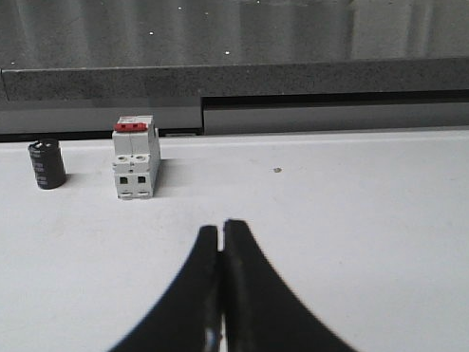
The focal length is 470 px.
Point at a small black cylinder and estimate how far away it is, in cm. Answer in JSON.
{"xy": [45, 152], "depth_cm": 47.9}
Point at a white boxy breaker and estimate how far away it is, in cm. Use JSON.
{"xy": [135, 135], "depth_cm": 45.6}
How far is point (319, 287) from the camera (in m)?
0.357
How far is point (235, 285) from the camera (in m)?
0.086
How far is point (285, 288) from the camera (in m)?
0.084
